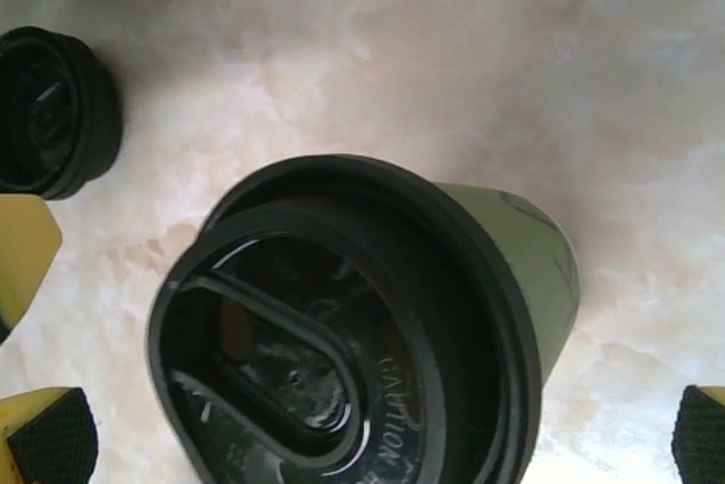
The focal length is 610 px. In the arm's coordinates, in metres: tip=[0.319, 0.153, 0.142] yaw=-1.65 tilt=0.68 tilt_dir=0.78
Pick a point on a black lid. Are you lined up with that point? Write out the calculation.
Black lid: at (42, 102)
Where the gripper would land if lowered straight down: (416, 398)
Gap right in the image ≈ -0.283 m
Gap up in the image ≈ 0.078 m
Image right, in the arm's axes = (cos(yaw), sin(yaw)) = (cos(-1.65), sin(-1.65)) = (-0.079, -0.997)
Image up, in the arm's axes = (-sin(yaw), cos(yaw)) = (0.997, -0.079)
Move = gap right × image right + gap up × image up = -0.283 × (-0.079, -0.997) + 0.078 × (0.997, -0.079) = (0.100, 0.276) m
Target = tip + move = (0.319, 0.153) + (0.100, 0.276) = (0.419, 0.429) m
Distance to move = √(0.100² + 0.276²) = 0.294 m
Lined up (within 0.02 m)? 0.294 ≥ 0.02, so no
